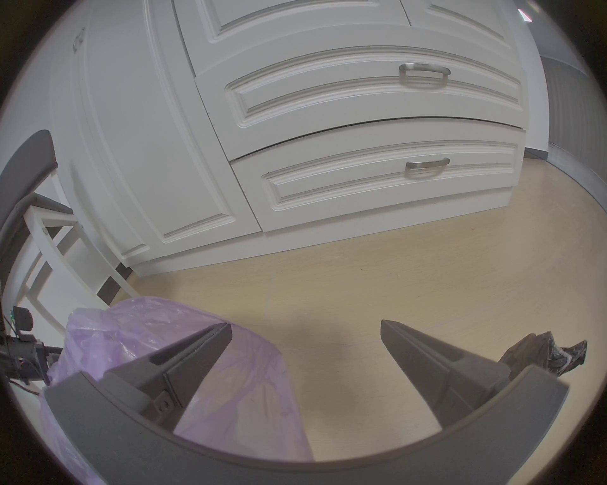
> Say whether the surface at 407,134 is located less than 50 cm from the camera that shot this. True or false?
true
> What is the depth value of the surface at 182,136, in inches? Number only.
9.9
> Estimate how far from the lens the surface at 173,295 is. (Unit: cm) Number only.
43.9
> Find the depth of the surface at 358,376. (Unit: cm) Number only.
19.0
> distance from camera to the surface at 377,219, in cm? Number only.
37.6
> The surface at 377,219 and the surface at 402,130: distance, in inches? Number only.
8.1
